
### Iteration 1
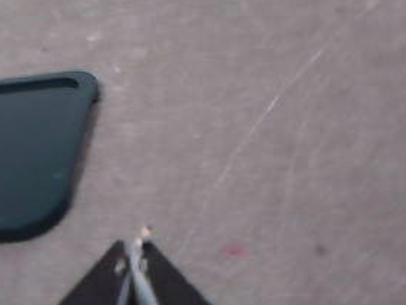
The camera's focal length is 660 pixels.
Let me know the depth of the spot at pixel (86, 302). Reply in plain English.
From where the picture was taken, the spot at pixel (86, 302) is about 10.0 cm away.

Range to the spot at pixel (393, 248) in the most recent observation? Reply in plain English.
The spot at pixel (393, 248) in the most recent observation appears at a camera distance of 29.8 cm.


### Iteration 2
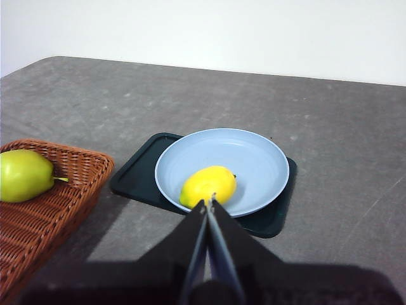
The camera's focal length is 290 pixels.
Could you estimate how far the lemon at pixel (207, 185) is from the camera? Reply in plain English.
In camera coordinates, the lemon at pixel (207, 185) has a depth of 36.5 cm.


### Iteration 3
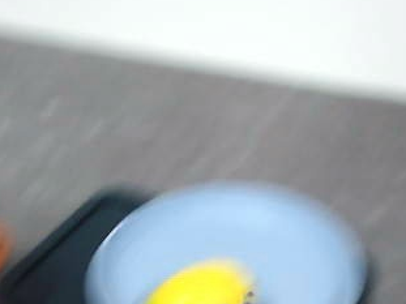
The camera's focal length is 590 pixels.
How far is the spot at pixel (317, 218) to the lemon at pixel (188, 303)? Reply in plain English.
Measured point to point, the spot at pixel (317, 218) and the lemon at pixel (188, 303) are 16.2 cm apart.

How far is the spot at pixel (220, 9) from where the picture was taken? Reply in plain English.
From the look of it, the spot at pixel (220, 9) is 81.4 cm from the camera.

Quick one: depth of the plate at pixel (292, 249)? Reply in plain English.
The plate at pixel (292, 249) has a depth from the camera of 47.9 cm.

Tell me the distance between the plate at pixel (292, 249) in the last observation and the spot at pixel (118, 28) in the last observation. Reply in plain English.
Straight-line distance, the plate at pixel (292, 249) in the last observation to the spot at pixel (118, 28) in the last observation: 52.0 cm.


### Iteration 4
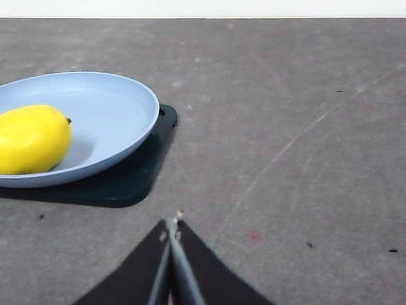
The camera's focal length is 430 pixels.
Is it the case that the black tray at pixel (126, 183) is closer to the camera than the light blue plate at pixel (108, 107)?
Yes

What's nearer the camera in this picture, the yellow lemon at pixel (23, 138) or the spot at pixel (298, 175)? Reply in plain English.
Depth-wise, of the yellow lemon at pixel (23, 138) and the spot at pixel (298, 175), the nearer is the yellow lemon at pixel (23, 138).

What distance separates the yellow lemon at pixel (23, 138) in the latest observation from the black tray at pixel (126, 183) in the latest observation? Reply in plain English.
As the crow flies, the yellow lemon at pixel (23, 138) in the latest observation to the black tray at pixel (126, 183) in the latest observation is 8.7 cm.

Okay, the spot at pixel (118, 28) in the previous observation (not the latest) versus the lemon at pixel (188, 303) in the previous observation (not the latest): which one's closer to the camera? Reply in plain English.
The nearer to the camera, of the spot at pixel (118, 28) in the previous observation (not the latest) and the lemon at pixel (188, 303) in the previous observation (not the latest), is the lemon at pixel (188, 303) in the previous observation (not the latest).

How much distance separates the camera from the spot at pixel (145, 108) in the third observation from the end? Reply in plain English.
From the look of it, the spot at pixel (145, 108) in the third observation from the end is 64.9 cm from the camera.

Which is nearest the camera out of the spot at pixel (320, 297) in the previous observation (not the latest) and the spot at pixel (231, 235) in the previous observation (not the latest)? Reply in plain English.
Of the spot at pixel (320, 297) in the previous observation (not the latest) and the spot at pixel (231, 235) in the previous observation (not the latest), nearest the camera position is the spot at pixel (320, 297) in the previous observation (not the latest).

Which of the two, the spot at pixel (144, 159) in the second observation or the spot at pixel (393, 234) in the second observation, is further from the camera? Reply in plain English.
Of the spot at pixel (144, 159) in the second observation and the spot at pixel (393, 234) in the second observation, the one with the larger depth is the spot at pixel (144, 159) in the second observation.

